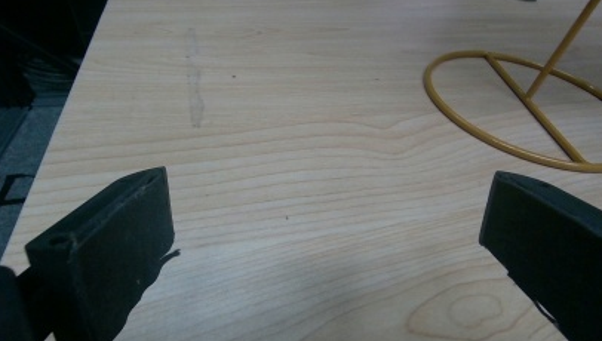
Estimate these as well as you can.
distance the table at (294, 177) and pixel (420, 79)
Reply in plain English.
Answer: I'd say 16.2 centimeters.
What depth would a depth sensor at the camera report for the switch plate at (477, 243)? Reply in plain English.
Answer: I can't spot any switch plate.
